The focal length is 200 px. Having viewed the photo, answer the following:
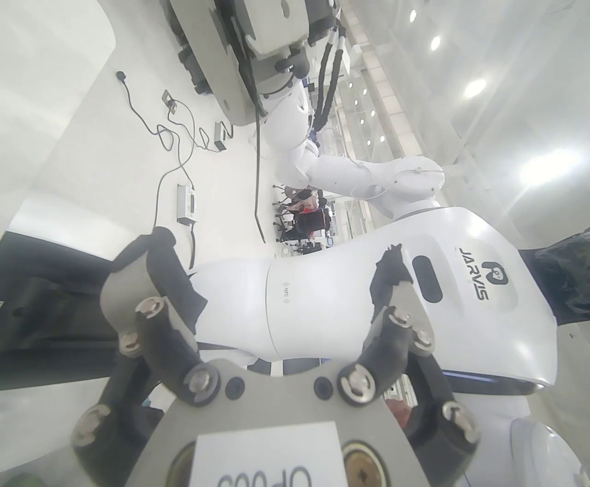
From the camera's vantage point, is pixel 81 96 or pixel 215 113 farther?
pixel 215 113

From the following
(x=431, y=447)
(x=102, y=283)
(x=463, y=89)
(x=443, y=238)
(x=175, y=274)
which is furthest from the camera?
(x=463, y=89)

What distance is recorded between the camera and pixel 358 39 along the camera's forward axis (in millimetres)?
5450

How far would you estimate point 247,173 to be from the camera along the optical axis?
2939mm

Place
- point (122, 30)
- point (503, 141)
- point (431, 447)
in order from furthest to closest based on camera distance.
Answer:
point (503, 141)
point (122, 30)
point (431, 447)

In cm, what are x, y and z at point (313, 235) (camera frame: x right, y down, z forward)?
(64.7, -14.5, 450.4)

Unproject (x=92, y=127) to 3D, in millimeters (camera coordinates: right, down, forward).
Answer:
(-900, -538, 966)

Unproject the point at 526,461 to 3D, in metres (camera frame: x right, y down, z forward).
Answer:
(0.287, 0.260, 0.242)

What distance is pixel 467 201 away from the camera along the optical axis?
14.026ft

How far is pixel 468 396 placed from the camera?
11.89 inches

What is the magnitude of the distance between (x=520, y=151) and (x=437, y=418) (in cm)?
505.3

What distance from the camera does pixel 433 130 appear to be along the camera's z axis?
4.628m

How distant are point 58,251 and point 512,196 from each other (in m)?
5.397

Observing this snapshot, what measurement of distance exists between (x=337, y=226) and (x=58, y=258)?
17.222 feet

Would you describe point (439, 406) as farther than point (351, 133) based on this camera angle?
No

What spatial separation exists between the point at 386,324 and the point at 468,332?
0.926 ft

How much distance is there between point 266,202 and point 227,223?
164.5 centimetres

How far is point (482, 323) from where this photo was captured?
0.260 meters

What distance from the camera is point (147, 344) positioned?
70 millimetres

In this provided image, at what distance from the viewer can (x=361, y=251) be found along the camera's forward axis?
371 millimetres

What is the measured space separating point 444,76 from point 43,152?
239.66 inches

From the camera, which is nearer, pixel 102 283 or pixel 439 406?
pixel 439 406

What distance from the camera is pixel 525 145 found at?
10.332 feet
